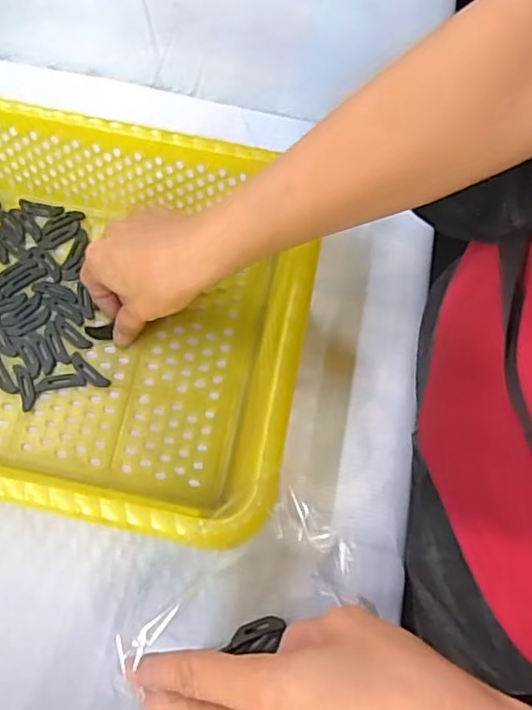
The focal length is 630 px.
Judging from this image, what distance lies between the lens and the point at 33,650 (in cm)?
39.4

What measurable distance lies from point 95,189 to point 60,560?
0.881ft

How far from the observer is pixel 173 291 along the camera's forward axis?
0.382m

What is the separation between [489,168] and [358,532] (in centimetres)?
24.4

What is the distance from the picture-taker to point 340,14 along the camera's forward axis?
58.7 cm

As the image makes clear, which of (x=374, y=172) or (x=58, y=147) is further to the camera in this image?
(x=58, y=147)

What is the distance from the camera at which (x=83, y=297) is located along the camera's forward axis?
469 mm

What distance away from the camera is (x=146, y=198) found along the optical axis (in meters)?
0.472

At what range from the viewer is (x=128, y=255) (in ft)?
1.247

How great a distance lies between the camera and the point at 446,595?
392 millimetres

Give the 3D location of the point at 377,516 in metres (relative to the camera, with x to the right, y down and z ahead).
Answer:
(0.074, 0.109, 0.437)

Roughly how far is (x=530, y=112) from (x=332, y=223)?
0.109 meters

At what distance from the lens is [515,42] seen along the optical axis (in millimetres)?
281

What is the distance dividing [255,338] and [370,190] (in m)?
0.168

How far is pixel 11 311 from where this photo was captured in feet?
1.508

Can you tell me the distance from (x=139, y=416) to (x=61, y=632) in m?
0.149

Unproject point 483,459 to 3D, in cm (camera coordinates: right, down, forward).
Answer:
(11.4, 5.5, 34.6)

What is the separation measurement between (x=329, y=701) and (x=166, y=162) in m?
0.346

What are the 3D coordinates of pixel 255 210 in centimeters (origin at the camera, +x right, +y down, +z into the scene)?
(-0.7, -7.8, 34.1)
